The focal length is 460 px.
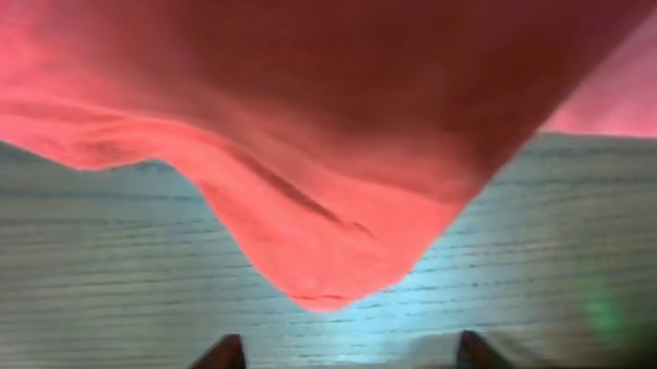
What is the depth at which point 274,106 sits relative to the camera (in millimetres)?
119

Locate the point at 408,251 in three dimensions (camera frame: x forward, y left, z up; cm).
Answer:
(14.6, -2.6, -2.2)

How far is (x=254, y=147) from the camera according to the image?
0.126 m

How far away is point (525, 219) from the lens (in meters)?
0.143

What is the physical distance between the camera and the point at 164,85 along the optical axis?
0.119 meters

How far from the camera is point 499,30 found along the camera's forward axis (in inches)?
4.13

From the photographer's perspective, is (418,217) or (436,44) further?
(418,217)

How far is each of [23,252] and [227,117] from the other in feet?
0.345

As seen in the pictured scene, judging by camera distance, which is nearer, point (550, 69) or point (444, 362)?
point (550, 69)

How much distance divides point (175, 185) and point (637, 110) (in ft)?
0.441

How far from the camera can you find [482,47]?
0.352 ft

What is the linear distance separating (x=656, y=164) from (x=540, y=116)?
0.042 meters

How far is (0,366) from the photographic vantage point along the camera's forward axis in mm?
214

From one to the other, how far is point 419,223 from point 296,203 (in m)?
0.037

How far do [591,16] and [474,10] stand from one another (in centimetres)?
2.6

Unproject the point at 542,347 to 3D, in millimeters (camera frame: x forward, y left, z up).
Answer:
(179, -87, -66)

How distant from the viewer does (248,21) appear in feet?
0.360

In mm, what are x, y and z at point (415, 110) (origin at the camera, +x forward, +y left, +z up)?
(117, -22, 19)

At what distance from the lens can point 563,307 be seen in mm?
165

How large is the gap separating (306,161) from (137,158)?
0.051 m

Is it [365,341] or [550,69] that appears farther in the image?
[365,341]

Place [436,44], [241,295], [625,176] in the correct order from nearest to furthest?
[436,44] < [625,176] < [241,295]

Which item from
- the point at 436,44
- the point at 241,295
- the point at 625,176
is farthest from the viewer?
the point at 241,295
